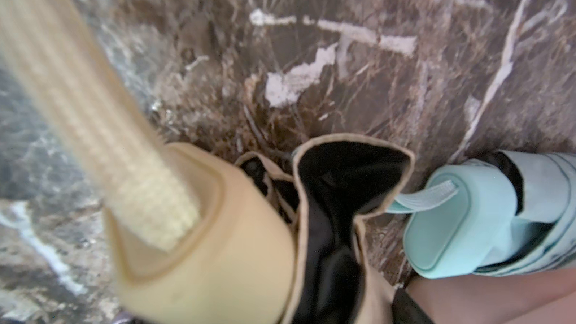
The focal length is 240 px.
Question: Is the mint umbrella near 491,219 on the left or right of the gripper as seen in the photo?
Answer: Right.

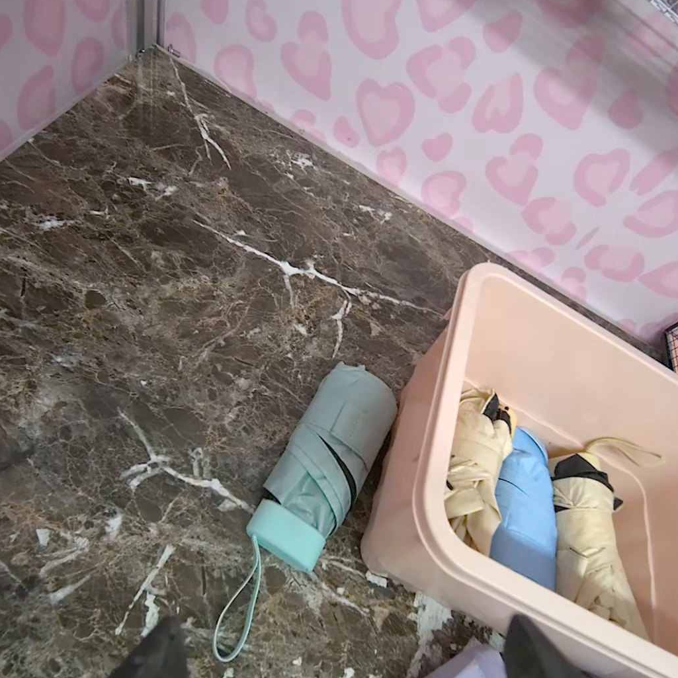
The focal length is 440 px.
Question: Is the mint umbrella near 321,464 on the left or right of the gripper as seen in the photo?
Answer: Left.

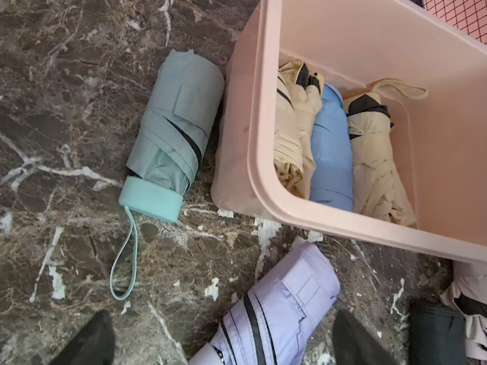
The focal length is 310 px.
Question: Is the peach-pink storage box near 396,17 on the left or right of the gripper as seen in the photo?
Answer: Right.

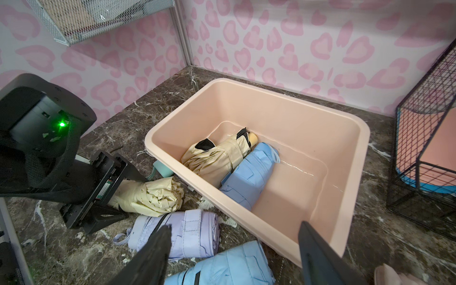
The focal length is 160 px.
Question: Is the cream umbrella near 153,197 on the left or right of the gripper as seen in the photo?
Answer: Left.

